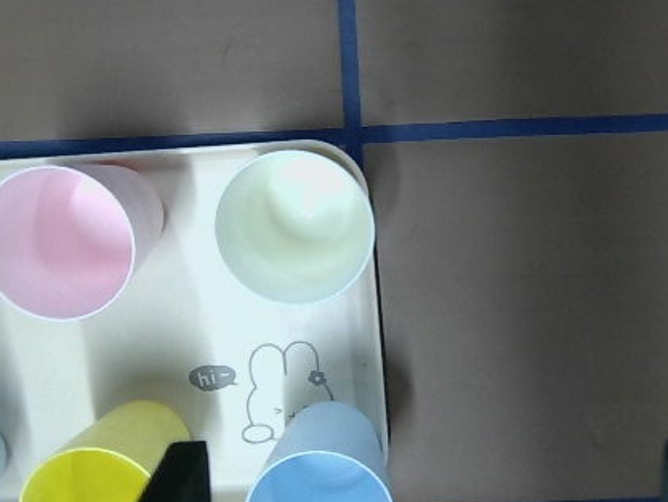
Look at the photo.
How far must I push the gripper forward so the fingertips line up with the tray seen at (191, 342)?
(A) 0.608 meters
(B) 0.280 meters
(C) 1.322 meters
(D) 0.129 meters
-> B
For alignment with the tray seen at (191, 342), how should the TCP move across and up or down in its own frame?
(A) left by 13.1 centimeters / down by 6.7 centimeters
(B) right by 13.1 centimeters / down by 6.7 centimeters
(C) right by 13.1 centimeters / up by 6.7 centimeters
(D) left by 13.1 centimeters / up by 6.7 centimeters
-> A
